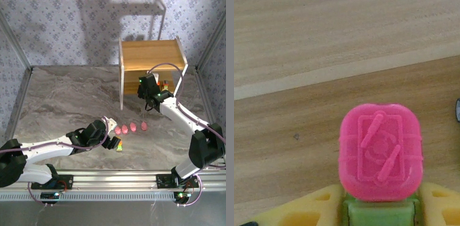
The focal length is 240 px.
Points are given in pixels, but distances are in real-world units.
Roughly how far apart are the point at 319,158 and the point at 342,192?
45 mm

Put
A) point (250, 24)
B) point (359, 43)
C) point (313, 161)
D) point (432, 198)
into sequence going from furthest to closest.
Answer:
1. point (250, 24)
2. point (359, 43)
3. point (313, 161)
4. point (432, 198)

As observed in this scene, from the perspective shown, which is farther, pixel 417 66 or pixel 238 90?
pixel 238 90

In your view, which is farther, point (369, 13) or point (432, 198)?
point (369, 13)

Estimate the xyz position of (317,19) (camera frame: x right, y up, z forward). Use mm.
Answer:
(-20, 64, 166)

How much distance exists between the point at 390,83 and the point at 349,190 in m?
0.079

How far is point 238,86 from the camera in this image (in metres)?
0.158

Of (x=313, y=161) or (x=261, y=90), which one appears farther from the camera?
(x=261, y=90)

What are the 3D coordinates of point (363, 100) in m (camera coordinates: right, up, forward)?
(0.010, 0.007, 0.135)

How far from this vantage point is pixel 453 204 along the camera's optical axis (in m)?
0.070

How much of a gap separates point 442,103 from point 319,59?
0.080 metres

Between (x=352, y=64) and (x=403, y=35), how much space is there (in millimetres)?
37

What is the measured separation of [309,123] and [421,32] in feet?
0.290

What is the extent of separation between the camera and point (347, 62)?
0.483ft

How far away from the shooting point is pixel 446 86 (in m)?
0.127

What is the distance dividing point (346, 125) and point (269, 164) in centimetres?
7.5

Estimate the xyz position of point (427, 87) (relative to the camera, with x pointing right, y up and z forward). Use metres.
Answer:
(0.045, 0.014, 0.129)

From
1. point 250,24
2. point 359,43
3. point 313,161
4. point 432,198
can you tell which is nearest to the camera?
point 432,198

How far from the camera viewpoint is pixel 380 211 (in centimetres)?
7.1

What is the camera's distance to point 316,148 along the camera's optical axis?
0.131 m

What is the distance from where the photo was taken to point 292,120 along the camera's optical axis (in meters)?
0.141

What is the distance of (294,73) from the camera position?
15.3 cm

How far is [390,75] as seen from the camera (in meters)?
0.137
